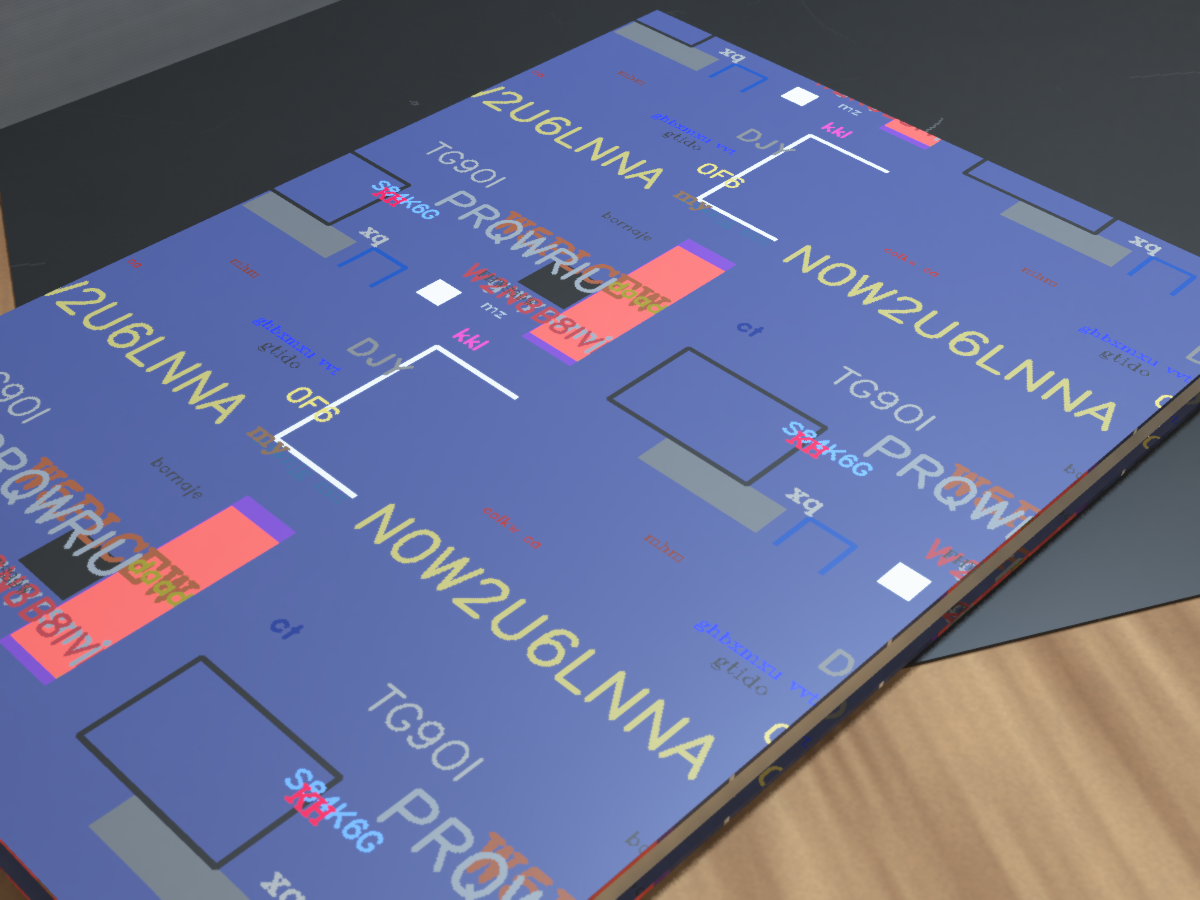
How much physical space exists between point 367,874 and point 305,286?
0.11 meters

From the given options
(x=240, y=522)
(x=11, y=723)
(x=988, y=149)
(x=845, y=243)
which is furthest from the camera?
(x=988, y=149)

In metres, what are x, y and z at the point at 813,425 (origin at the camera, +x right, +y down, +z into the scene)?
(0.031, -0.004, 0.255)

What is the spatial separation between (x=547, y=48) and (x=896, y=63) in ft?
0.23

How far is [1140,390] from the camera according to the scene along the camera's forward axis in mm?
264

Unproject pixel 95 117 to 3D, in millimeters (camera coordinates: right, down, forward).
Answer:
(-96, -63, 334)

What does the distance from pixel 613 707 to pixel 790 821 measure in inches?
1.01

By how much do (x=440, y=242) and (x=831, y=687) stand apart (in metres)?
0.11

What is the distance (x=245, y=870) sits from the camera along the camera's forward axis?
0.636 feet

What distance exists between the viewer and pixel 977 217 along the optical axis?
0.30 m

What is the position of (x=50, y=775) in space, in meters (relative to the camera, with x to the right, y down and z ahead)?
(-0.064, 0.038, 0.203)

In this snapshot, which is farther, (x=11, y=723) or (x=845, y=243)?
(x=845, y=243)

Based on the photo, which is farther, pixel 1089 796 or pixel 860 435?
pixel 860 435

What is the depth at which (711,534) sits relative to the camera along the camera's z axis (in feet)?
0.78

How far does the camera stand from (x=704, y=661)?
220 mm

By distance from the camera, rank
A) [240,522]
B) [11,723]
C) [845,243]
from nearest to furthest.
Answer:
[11,723]
[240,522]
[845,243]

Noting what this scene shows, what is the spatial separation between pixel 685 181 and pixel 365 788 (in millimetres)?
140

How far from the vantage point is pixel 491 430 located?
253 millimetres

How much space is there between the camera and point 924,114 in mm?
343

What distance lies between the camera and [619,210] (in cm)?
29.8

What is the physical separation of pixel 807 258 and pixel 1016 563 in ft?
0.22

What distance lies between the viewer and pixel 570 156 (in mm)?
310

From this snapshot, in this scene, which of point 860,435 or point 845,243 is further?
point 845,243
